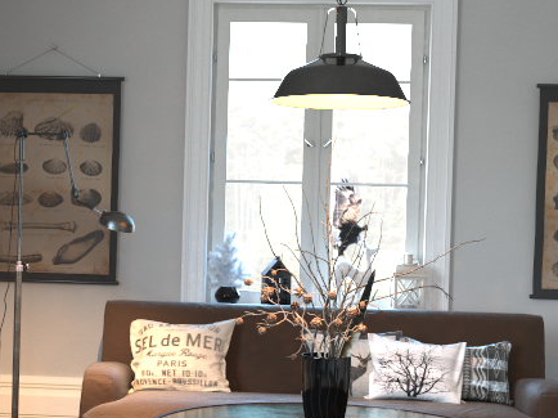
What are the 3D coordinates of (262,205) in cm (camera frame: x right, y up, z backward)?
(-9, 2, -625)

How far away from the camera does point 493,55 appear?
245 inches

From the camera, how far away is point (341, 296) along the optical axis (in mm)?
6048

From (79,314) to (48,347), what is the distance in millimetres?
254

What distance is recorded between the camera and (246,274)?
20.1 ft

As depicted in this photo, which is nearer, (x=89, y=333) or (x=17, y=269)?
(x=17, y=269)

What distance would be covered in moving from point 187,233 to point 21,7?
1554 mm

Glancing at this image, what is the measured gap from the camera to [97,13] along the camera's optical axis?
6.23 metres

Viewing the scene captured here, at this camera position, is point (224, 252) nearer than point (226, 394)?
No

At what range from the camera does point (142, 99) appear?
6223 millimetres

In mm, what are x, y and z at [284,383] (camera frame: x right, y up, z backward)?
(27, -848, -5521)

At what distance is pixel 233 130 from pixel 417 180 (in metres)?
1.03

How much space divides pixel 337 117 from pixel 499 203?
978mm

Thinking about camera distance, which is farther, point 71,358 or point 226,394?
point 71,358

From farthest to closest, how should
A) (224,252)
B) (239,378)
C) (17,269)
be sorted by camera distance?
(224,252)
(239,378)
(17,269)

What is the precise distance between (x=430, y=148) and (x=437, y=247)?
0.53 m

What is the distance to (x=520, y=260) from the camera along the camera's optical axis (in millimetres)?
6191

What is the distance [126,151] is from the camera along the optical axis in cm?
622

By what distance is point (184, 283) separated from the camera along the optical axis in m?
6.17

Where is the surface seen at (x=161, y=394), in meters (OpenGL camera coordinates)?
(-0.53, -0.84, -5.12)

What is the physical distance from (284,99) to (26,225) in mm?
2443

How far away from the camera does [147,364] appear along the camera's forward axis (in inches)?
210

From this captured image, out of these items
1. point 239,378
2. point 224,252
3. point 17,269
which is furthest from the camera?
point 224,252
